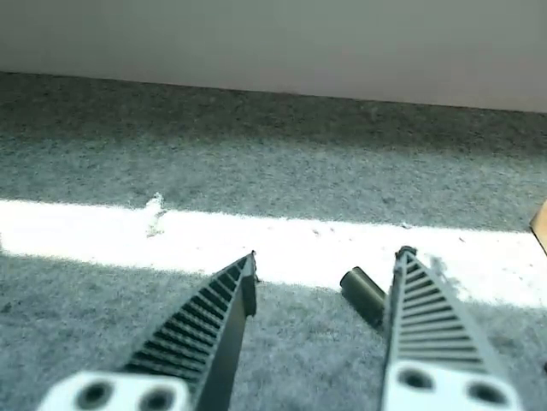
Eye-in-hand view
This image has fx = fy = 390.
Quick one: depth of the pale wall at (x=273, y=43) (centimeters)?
around 41.5 cm
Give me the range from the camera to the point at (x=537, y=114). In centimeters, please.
around 46.6 cm
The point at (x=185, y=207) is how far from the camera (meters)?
around 0.296 m
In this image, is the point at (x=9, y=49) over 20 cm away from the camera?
yes
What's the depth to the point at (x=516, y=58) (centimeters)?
around 42.1 cm
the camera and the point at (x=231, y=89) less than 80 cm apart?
yes
